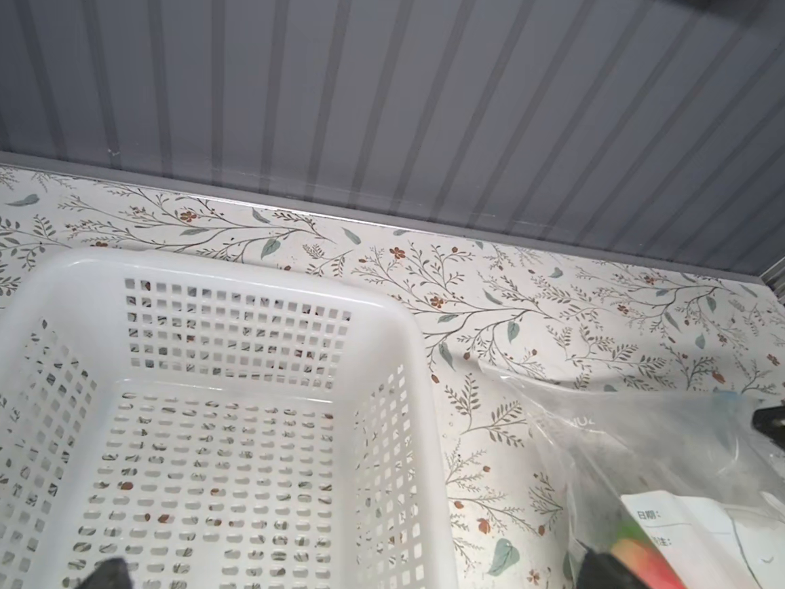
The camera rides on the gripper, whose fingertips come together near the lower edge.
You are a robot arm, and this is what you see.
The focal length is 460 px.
Q1. Left or right of the claw is the white perforated basket at pixel (x=199, y=266)?
A1. left

